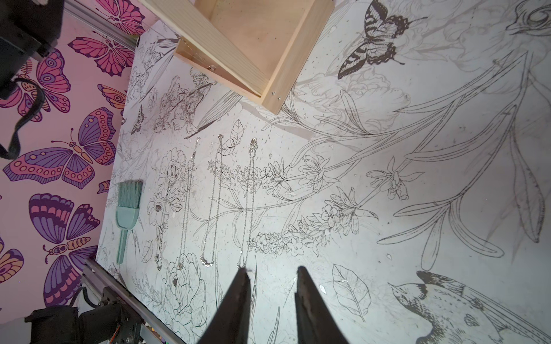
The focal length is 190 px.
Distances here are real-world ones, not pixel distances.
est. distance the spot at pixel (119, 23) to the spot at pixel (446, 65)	0.92 m.
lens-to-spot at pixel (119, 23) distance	0.66 m.
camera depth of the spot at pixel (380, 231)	0.19 m.
